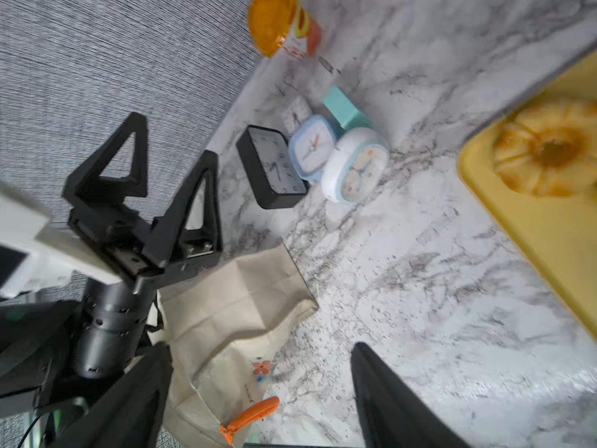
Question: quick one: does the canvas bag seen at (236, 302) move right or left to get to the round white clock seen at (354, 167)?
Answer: right

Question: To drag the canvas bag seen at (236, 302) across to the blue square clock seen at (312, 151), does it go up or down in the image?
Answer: up

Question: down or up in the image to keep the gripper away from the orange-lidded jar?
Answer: down

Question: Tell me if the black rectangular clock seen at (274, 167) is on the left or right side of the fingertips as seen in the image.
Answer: right

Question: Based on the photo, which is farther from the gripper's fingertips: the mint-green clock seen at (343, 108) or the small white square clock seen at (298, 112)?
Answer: small white square clock

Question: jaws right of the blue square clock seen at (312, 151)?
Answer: nope

